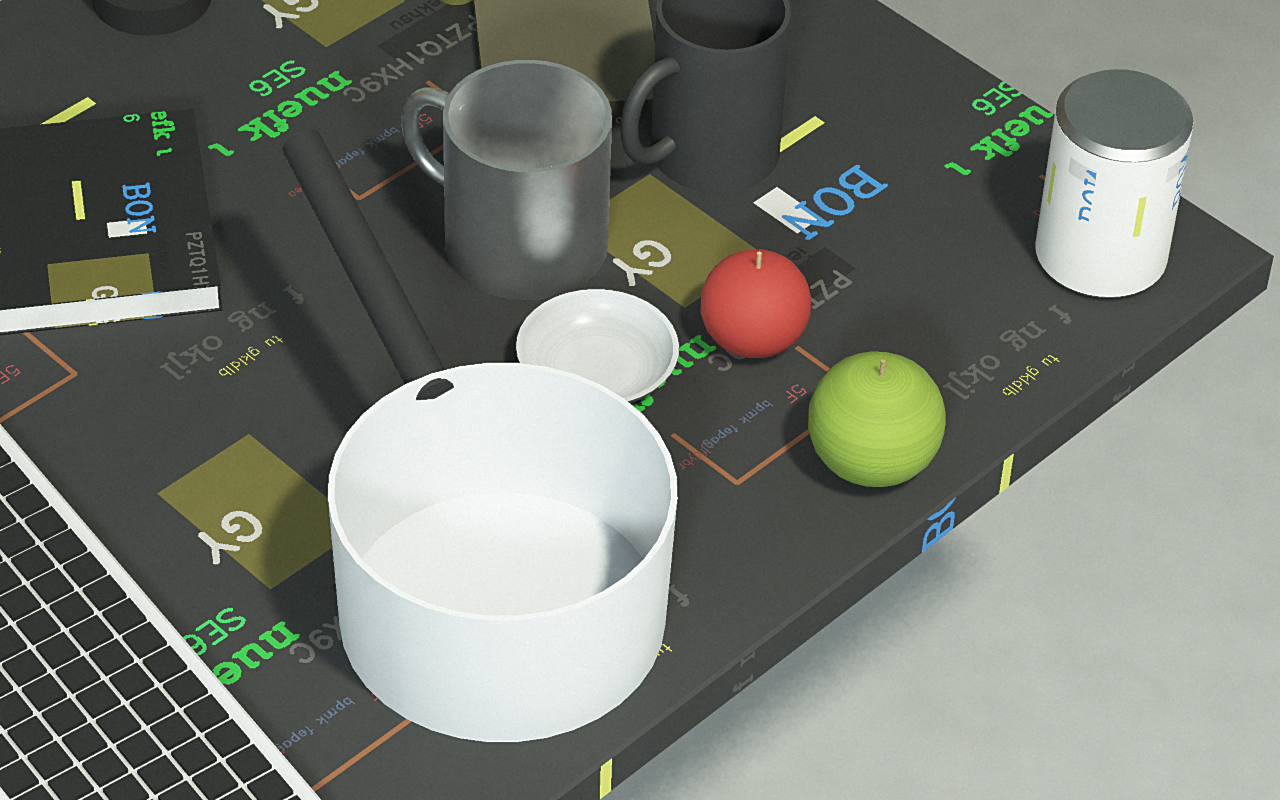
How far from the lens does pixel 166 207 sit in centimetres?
197.6

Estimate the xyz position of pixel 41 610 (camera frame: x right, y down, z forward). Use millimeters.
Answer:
(-298, 105, 1775)

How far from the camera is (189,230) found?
1.964 m

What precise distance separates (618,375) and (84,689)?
1.144 ft

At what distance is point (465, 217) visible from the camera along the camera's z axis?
1.936 meters

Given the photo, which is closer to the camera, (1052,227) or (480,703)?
(480,703)

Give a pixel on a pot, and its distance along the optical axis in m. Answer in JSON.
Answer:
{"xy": [489, 522], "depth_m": 1.842}

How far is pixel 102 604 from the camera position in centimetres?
177.9

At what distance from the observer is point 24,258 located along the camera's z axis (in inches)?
76.56

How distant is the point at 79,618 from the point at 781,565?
35.7cm

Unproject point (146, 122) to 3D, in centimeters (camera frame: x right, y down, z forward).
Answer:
(-28.0, -15.7, 202.4)

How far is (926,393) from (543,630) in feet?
0.887

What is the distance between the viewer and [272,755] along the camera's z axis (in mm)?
1720

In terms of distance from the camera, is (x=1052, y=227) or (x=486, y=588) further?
(x=1052, y=227)

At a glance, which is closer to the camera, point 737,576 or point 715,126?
point 737,576

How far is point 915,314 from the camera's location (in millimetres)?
1963

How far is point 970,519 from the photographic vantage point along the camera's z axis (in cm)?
270.0

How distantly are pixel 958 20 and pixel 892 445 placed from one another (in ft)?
4.373

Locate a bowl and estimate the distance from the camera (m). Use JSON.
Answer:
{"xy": [602, 340], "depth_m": 1.936}
